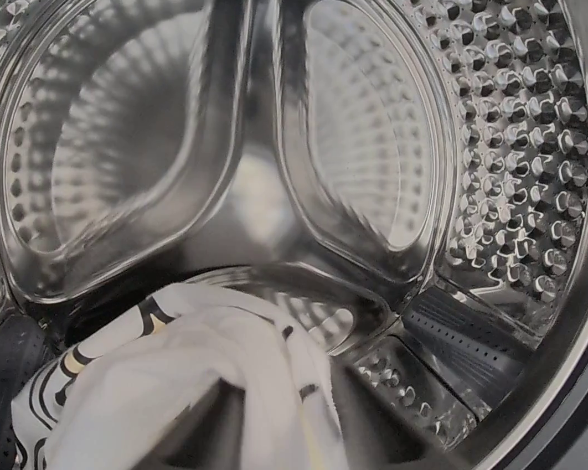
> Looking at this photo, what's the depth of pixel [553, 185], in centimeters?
Around 18.8 cm
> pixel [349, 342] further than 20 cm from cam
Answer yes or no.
Yes
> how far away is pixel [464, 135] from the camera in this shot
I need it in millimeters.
Around 253 mm
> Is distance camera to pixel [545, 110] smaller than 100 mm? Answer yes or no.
No
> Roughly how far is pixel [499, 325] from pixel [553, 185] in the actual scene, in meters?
Around 0.130 m
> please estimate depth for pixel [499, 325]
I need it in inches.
Around 8.8 in
